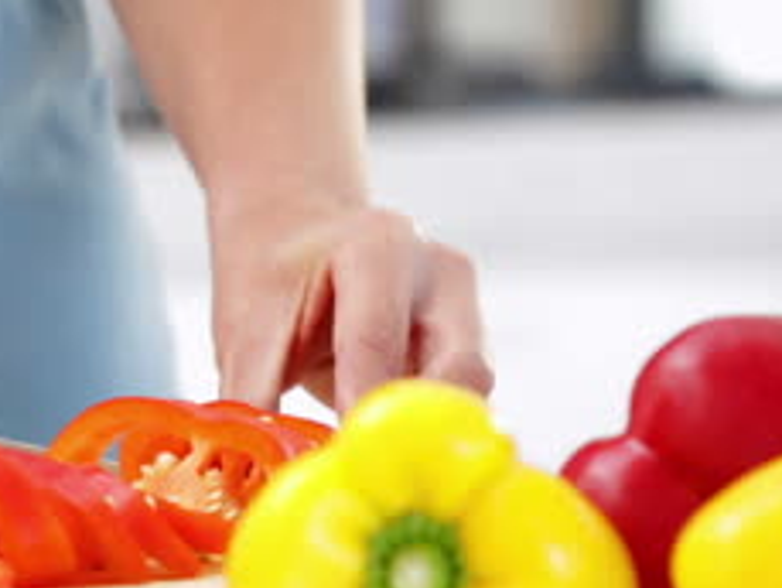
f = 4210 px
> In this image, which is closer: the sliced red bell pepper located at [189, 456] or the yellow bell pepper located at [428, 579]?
the yellow bell pepper
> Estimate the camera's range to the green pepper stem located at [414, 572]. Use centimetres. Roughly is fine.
It's 88cm away.
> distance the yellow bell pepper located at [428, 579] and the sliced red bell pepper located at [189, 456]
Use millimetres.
~183mm
